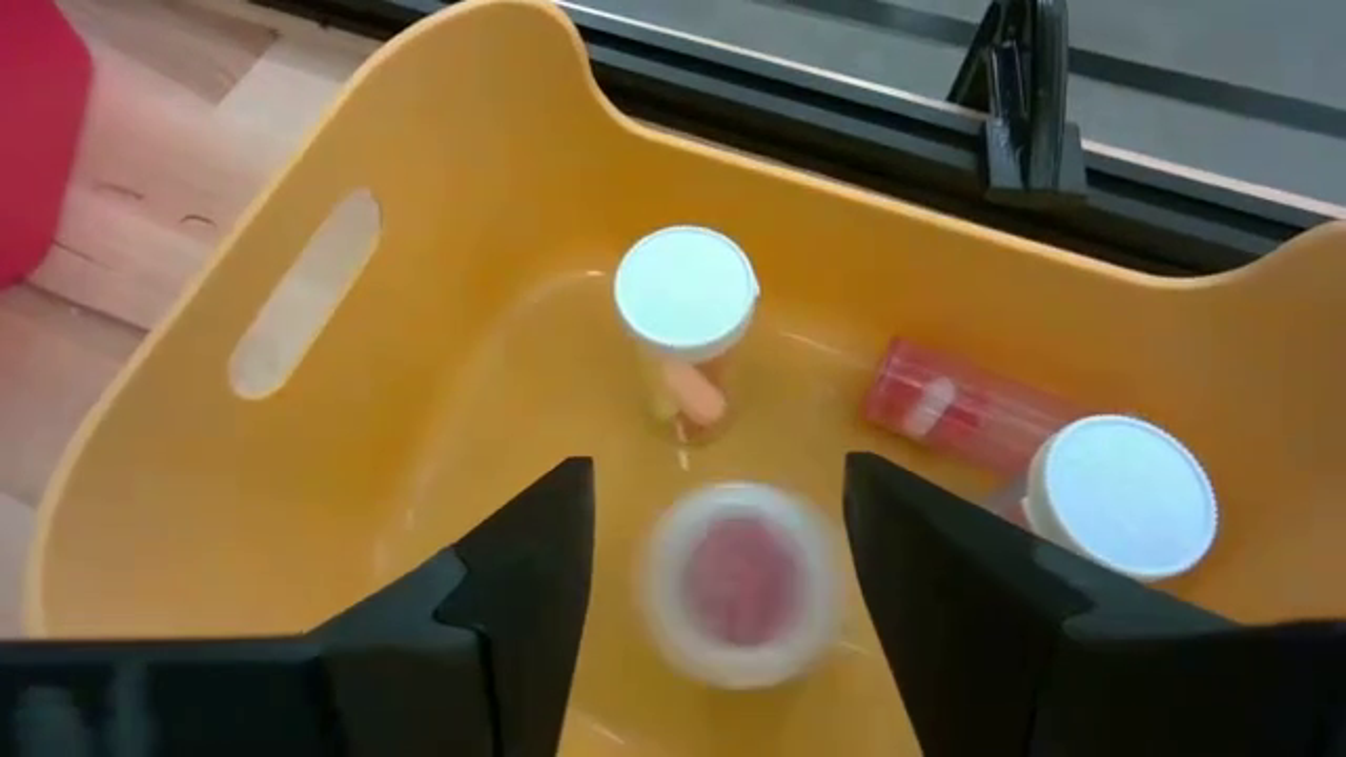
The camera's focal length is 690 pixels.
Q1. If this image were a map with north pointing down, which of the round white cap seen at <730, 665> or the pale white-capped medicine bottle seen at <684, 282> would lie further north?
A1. The round white cap

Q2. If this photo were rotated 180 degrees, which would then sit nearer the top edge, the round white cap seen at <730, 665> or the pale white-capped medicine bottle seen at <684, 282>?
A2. The round white cap

